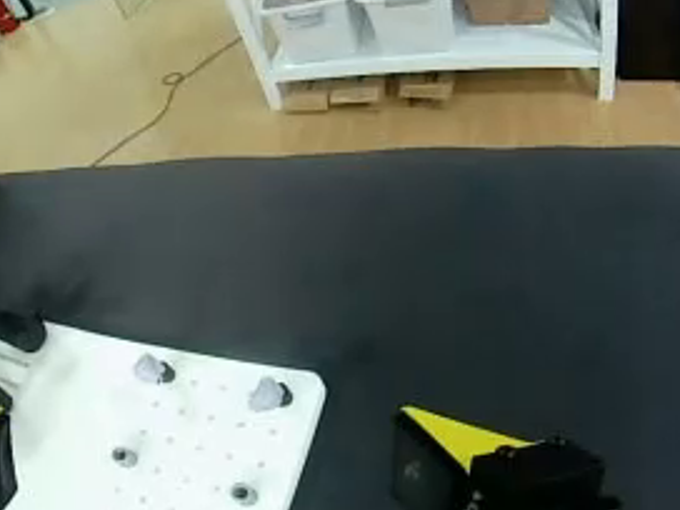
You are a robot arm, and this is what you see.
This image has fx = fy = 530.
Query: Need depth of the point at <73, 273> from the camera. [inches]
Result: about 15.9 inches
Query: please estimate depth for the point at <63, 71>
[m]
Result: about 2.616 meters
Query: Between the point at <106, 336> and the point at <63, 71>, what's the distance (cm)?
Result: about 288.6 centimeters
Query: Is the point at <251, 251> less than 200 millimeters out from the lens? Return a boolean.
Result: false
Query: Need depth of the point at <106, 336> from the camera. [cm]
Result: about 35.3 centimeters
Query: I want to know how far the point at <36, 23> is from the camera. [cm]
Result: about 343.8 centimeters
